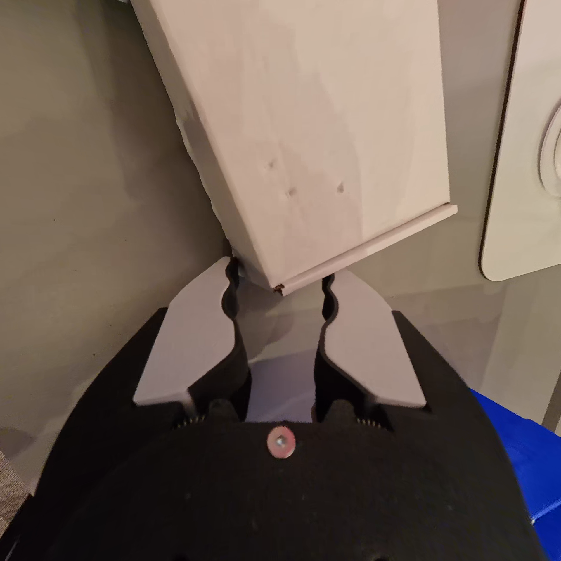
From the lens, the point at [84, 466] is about 4.8 centimetres away.
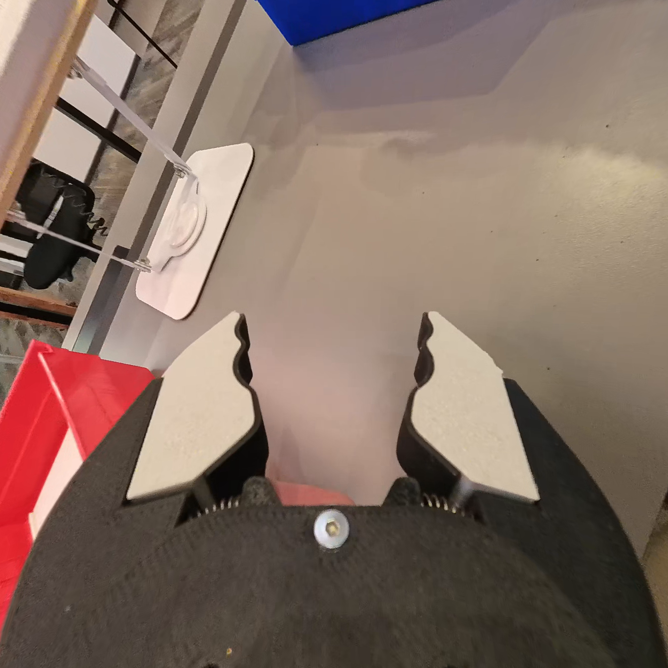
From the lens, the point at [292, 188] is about 27.7 centimetres away.
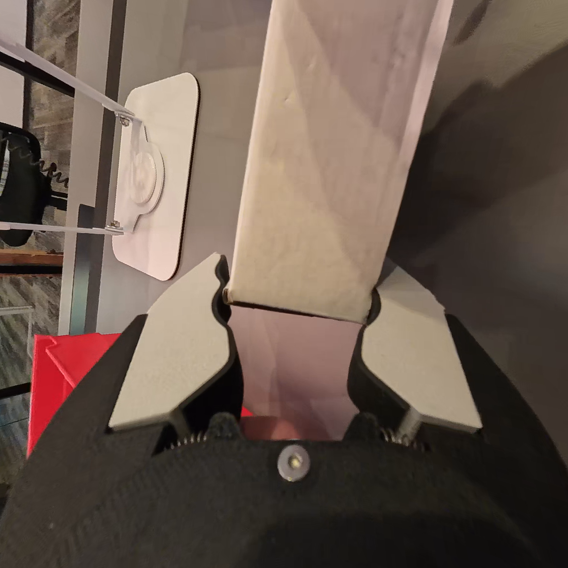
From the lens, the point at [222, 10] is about 25.1 centimetres away.
